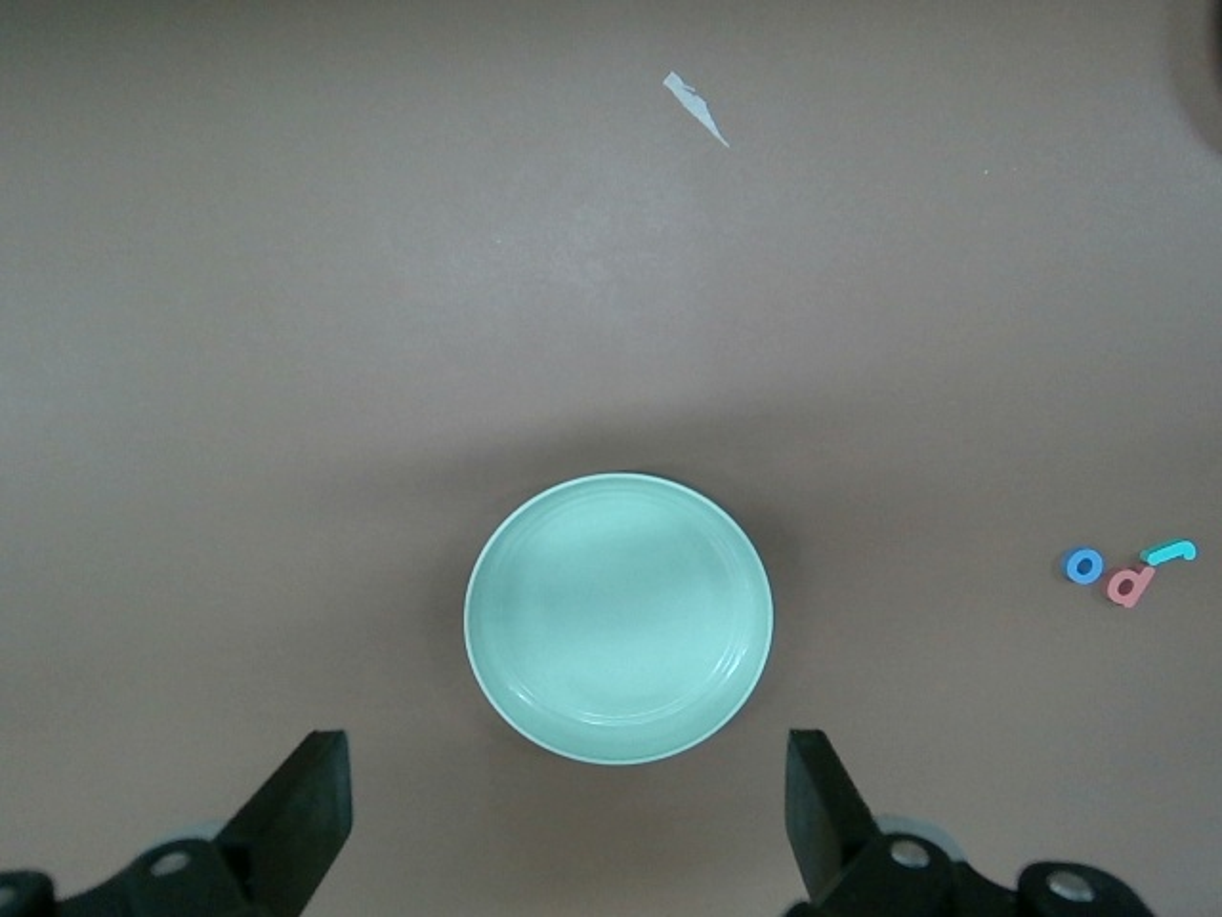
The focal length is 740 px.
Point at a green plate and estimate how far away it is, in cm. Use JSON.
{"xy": [621, 600], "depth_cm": 49.6}
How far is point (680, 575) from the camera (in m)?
0.493
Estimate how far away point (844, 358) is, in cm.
47.5
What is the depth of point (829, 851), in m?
0.119
